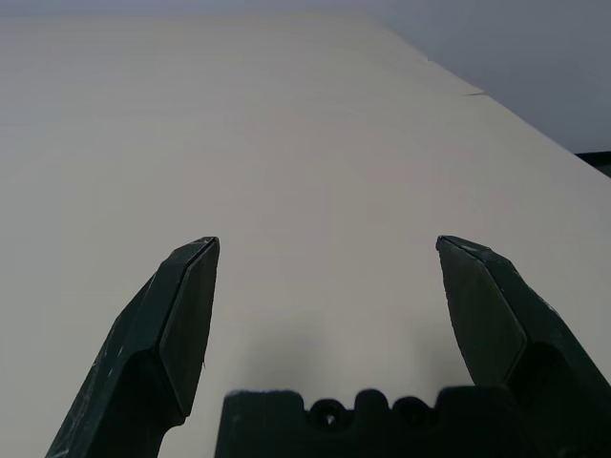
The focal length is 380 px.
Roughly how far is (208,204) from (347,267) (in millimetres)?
111

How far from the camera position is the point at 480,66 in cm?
75.8

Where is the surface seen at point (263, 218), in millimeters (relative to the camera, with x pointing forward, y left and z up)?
(250, 24, 7)

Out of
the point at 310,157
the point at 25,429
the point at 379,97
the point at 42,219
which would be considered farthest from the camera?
the point at 379,97

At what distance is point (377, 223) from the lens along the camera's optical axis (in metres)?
0.244

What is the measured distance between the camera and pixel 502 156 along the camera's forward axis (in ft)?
1.041

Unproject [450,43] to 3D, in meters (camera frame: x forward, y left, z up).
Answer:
(0.735, -0.296, 0.366)

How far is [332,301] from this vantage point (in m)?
0.193

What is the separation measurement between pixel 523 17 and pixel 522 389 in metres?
0.843

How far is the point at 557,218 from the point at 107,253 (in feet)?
0.944

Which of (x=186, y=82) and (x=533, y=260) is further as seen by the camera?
(x=186, y=82)

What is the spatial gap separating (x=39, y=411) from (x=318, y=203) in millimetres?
186

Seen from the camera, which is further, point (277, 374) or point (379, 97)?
point (379, 97)

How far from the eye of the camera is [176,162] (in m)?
0.313

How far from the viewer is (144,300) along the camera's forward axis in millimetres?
84

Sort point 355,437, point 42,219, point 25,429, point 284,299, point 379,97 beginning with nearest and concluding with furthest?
point 355,437 → point 25,429 → point 284,299 → point 42,219 → point 379,97

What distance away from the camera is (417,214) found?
0.252m

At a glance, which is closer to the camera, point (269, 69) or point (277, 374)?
point (277, 374)

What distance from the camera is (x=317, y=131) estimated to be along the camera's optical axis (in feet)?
1.180

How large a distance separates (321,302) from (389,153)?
17.8cm

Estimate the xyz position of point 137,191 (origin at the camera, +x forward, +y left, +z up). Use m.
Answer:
(0.278, 0.120, 0.028)

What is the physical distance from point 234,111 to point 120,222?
20.3 centimetres

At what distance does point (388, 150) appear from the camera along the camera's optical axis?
327mm
